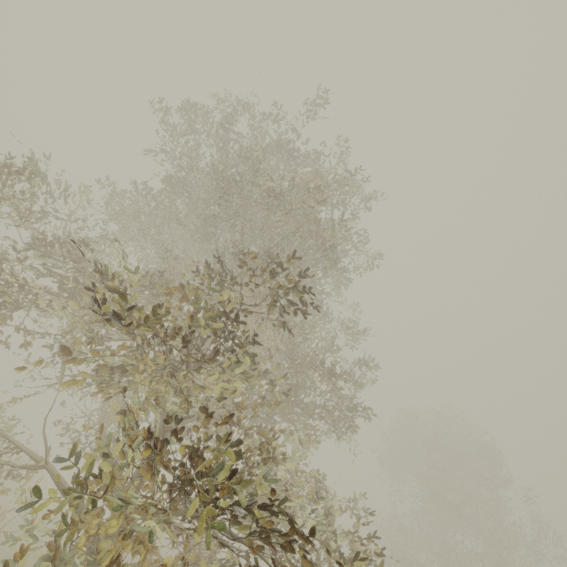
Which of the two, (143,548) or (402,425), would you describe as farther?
(402,425)

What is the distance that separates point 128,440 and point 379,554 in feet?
18.5

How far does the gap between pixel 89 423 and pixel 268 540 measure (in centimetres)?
762

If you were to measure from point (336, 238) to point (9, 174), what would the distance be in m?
7.47

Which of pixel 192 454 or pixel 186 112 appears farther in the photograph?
pixel 186 112

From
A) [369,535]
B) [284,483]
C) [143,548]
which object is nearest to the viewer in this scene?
[143,548]

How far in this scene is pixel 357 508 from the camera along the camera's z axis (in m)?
7.85

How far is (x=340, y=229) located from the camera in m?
7.53

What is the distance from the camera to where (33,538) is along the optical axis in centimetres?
408

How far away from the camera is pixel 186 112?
8.57m

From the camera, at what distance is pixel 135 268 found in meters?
3.60

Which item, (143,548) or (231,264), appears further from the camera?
(231,264)

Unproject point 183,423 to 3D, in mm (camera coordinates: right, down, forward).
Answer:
(-2433, 3407, 6922)

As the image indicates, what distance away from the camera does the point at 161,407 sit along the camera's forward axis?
532 cm

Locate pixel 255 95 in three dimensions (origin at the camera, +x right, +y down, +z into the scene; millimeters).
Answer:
(-814, -5494, 8273)

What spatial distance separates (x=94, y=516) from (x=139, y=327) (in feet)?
5.79

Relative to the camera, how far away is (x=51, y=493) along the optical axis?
2316 millimetres

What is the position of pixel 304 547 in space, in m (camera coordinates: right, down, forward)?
(0.20, 2.53, 2.72)

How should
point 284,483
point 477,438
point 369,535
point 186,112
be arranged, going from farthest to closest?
point 477,438
point 186,112
point 284,483
point 369,535

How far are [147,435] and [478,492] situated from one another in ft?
97.4

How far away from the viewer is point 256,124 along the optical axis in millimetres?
6594
